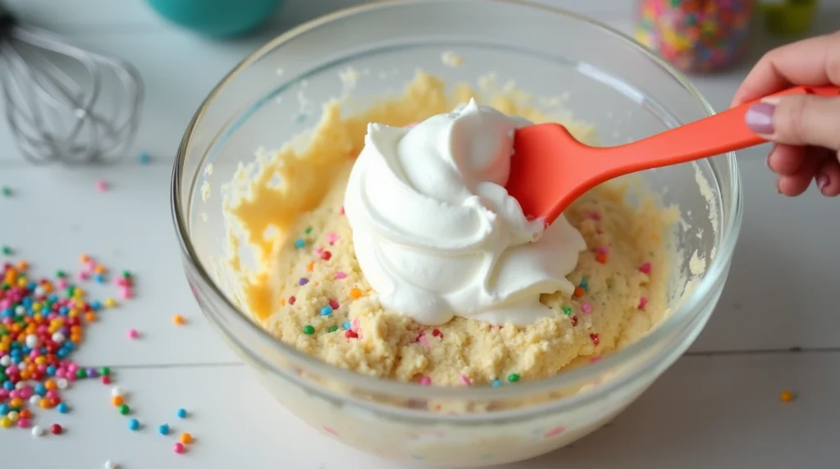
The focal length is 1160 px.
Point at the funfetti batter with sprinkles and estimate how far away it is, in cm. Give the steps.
Location: (440, 257)
Edges: (228, 213), (664, 287)
Apparent size = √((664 - 228)² + (287 - 213)²) = 442 px
Real size ≈ 17.5 cm
Distance = focal length × real size / apparent size = 1160 × 17.5 / 442 = 45.9 cm
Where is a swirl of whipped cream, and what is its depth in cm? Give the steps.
Location: (454, 223)
Edges: (368, 126), (543, 316)
Apparent size = √((543 - 368)² + (316 - 126)²) = 258 px
Real size ≈ 10.0 cm
Distance = focal length × real size / apparent size = 1160 × 10.0 / 258 = 45.0 cm
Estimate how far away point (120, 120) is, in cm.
58.6
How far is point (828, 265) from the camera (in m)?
0.518
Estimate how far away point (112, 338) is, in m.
0.499
